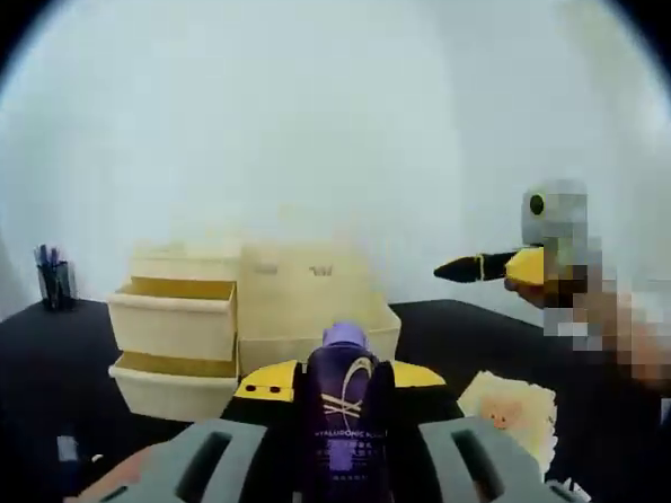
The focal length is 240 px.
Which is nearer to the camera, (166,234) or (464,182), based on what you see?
(166,234)

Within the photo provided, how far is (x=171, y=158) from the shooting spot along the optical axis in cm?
38.4

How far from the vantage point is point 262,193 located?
0.46 meters

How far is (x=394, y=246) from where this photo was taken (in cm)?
57.8

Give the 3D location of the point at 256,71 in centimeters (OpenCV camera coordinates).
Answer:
(-18.2, -41.6, 41.4)

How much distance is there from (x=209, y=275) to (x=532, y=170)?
66.1 centimetres

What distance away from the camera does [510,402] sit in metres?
0.16

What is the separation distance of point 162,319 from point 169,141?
16.37 inches

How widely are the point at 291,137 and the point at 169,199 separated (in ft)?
0.94

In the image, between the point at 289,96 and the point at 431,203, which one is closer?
the point at 289,96

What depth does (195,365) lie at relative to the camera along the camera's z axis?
0.17 meters

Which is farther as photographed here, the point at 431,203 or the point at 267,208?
the point at 431,203

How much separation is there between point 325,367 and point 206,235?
423mm

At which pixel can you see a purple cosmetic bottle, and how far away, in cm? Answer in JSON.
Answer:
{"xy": [347, 420], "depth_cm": 7.6}

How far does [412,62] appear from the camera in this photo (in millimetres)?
538

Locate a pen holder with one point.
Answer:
(54, 283)

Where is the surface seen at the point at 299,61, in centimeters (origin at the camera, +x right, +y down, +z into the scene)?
(-8.8, -46.4, 44.2)

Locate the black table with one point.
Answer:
[38, 374]

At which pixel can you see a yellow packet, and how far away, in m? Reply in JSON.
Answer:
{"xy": [514, 409], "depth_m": 0.147}

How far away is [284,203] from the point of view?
1.565 ft

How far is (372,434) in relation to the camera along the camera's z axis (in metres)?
0.07
